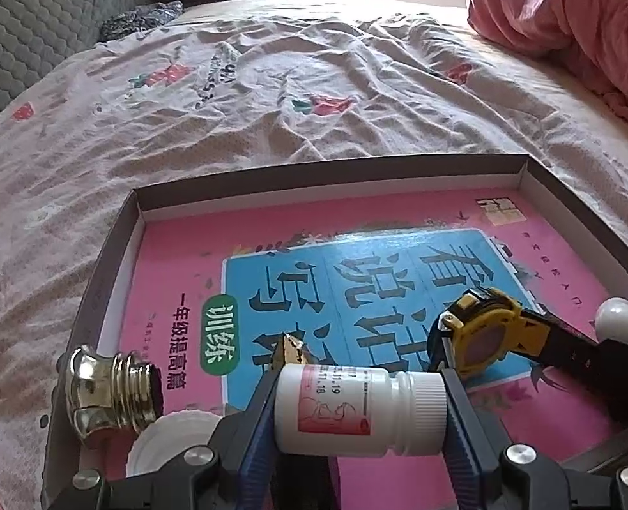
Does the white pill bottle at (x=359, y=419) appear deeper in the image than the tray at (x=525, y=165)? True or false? false
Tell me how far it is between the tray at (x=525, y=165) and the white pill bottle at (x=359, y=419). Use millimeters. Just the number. 268
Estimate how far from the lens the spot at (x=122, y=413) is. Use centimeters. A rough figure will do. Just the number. 13
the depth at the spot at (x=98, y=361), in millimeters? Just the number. 132
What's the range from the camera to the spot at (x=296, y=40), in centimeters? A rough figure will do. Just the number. 60
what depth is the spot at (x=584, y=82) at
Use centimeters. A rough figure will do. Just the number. 63
